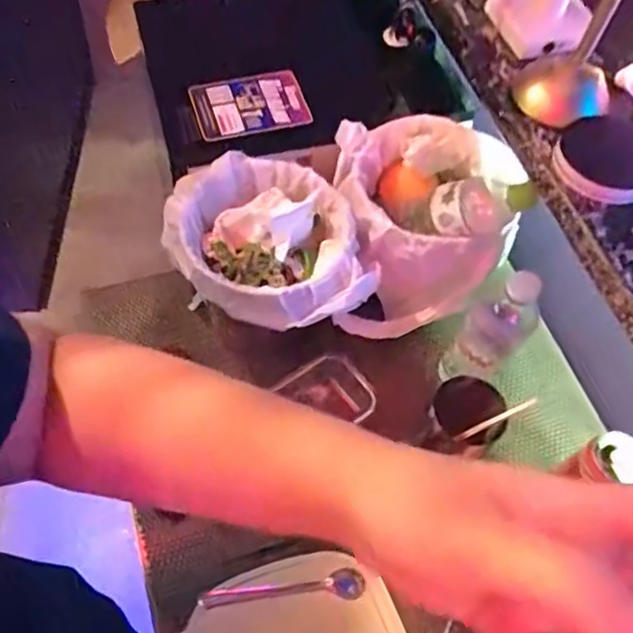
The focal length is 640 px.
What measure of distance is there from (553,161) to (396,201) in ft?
0.672

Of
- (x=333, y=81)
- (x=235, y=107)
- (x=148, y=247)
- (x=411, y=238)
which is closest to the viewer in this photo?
(x=411, y=238)

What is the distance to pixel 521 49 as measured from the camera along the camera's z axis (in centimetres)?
82.1

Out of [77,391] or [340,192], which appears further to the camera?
[340,192]

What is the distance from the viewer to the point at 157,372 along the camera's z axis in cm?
37.0

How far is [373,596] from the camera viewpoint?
70.9cm

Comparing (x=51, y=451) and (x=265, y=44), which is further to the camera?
(x=265, y=44)

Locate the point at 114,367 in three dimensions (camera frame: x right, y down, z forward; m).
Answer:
(-0.126, 0.032, 0.378)

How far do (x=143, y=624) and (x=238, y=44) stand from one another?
2.909ft

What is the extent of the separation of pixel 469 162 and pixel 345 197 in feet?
0.572

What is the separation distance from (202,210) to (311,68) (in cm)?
51.4

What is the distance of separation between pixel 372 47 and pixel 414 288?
55.5 centimetres

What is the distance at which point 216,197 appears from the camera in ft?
2.539

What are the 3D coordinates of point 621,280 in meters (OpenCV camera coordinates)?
(0.285, -0.032, 0.640)

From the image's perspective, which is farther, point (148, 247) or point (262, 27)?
point (148, 247)

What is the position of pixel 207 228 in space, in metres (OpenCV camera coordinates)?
(-0.137, -0.106, 0.771)

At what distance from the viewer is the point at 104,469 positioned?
1.261 feet

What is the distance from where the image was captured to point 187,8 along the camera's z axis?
3.217 ft

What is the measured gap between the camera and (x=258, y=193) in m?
0.809

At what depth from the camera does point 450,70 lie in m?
0.935

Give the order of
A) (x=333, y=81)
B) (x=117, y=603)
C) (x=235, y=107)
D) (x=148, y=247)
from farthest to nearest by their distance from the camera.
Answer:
(x=148, y=247) → (x=333, y=81) → (x=235, y=107) → (x=117, y=603)

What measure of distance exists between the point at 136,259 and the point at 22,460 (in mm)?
1555

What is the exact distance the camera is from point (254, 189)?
80.7 centimetres
